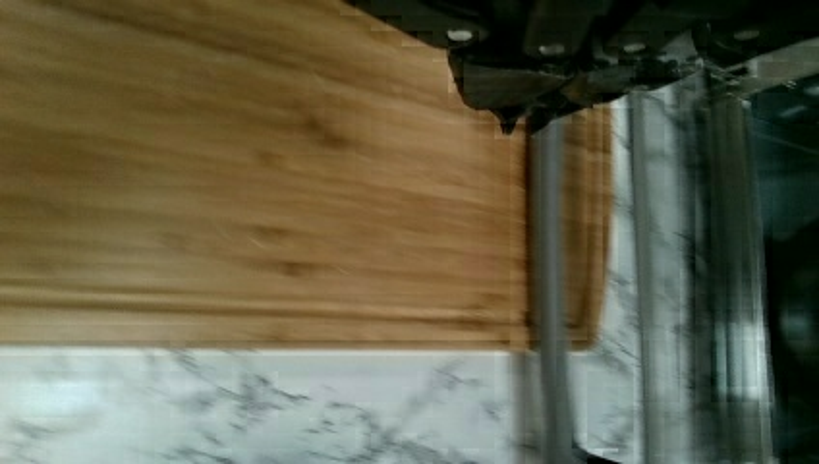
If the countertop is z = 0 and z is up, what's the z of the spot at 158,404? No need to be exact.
0 in.
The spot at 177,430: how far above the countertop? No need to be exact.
0 in.
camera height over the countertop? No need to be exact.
11 in.
